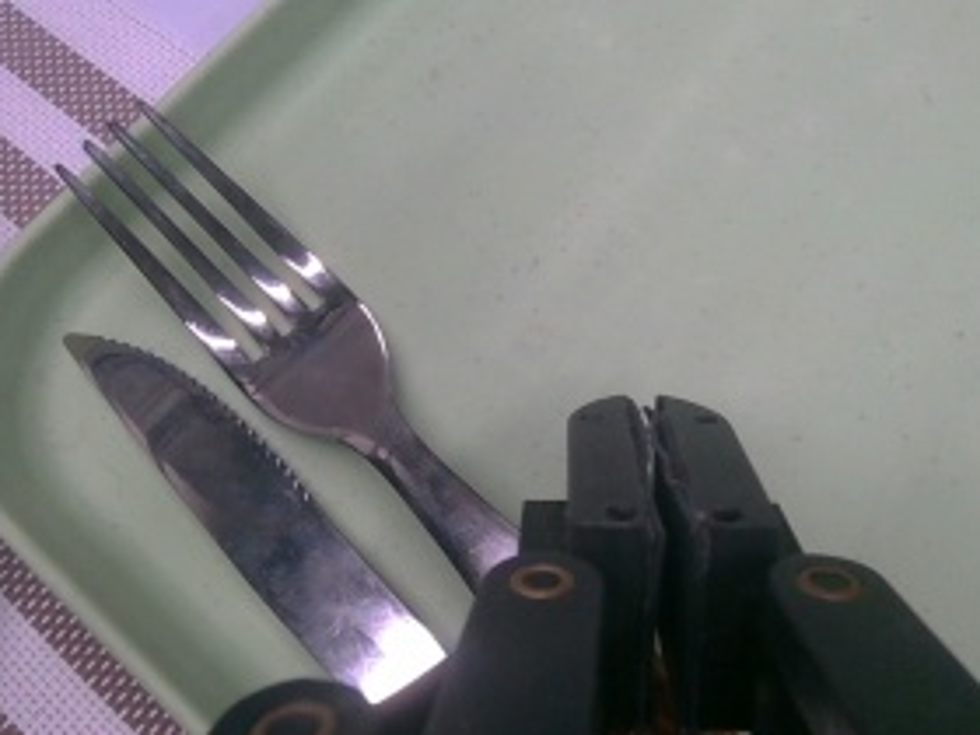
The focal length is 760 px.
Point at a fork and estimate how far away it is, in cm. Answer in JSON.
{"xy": [309, 358], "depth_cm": 12.7}
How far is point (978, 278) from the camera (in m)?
0.12
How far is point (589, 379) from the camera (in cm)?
12.4
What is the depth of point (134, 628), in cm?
10.9
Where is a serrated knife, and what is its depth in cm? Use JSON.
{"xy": [271, 530], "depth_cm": 11.9}
